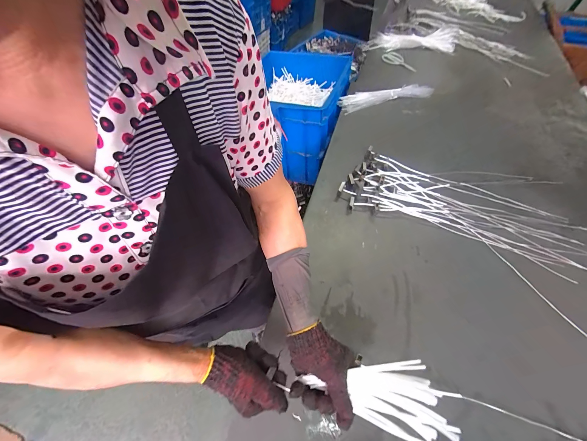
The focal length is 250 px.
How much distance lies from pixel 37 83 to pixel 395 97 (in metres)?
1.139

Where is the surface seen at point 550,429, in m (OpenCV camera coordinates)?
(0.457, 0.370, 0.437)

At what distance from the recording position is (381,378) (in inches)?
14.60

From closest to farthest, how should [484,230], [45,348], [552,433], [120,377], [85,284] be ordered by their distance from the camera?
[85,284]
[45,348]
[120,377]
[552,433]
[484,230]

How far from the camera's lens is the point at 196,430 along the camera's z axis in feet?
3.267

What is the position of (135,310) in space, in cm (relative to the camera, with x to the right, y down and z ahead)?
(-17.6, 10.1, 27.5)

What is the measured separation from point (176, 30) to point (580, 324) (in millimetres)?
838

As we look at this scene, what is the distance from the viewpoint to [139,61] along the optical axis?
0.157 meters

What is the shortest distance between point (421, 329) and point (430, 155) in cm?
84.3

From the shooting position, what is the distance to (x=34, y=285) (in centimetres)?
19.5

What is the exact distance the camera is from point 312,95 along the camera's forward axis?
1.127 meters

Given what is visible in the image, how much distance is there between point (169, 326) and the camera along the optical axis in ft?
1.246

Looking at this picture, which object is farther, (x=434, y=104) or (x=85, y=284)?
(x=434, y=104)

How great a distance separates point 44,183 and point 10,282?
0.089m

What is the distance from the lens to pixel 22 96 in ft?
0.449

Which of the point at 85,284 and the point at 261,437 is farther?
the point at 261,437

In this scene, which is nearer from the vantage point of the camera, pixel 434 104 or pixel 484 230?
pixel 484 230

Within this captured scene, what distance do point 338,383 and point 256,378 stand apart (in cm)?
11.6

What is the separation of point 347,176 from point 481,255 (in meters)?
0.411

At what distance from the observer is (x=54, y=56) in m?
0.137

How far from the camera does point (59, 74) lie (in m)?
0.141

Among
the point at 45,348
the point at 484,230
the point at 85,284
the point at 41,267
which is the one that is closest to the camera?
the point at 41,267

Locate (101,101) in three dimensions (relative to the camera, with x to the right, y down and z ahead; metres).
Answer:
(-0.121, -0.075, 0.156)
